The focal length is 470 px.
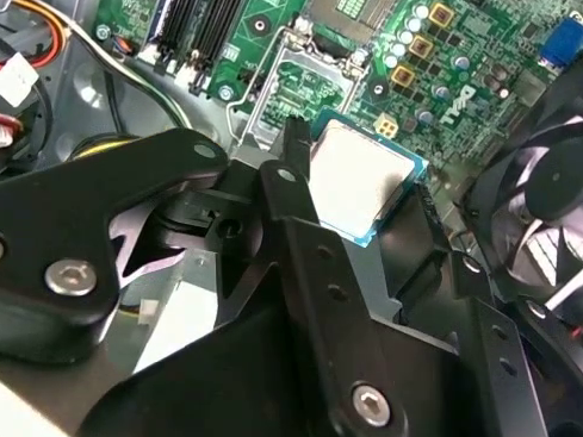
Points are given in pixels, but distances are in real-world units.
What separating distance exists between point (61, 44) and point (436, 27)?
0.196 meters

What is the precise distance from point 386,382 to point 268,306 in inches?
0.93

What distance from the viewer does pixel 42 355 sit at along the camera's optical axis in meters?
0.064

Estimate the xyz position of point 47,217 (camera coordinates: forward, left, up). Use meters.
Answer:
(0.074, 0.037, 0.000)

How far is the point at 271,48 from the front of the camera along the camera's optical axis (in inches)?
9.99

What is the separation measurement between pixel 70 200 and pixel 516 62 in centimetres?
25.4

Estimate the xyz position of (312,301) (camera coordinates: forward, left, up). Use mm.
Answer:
(75, -3, -13)

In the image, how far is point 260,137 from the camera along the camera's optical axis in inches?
10.27

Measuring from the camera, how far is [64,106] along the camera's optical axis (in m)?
0.296

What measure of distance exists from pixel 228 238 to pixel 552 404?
0.080 m

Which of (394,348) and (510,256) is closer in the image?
(394,348)

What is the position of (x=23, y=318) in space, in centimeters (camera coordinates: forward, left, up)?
(6.1, 3.4, -1.3)

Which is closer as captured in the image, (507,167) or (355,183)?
(355,183)

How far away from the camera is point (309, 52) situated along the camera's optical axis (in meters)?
0.253

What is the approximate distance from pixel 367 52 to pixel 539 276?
14.8 centimetres

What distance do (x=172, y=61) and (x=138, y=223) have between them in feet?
0.620

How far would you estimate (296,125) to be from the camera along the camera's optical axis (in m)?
0.144

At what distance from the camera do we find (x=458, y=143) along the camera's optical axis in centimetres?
28.5

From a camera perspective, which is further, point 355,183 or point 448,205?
point 448,205

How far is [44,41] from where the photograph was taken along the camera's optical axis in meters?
0.237

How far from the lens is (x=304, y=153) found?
0.131 m

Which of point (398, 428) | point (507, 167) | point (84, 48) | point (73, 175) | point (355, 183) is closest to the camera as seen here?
point (398, 428)

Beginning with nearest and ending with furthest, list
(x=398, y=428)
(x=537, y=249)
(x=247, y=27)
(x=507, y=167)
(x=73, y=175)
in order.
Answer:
(x=398, y=428) < (x=73, y=175) < (x=537, y=249) < (x=507, y=167) < (x=247, y=27)
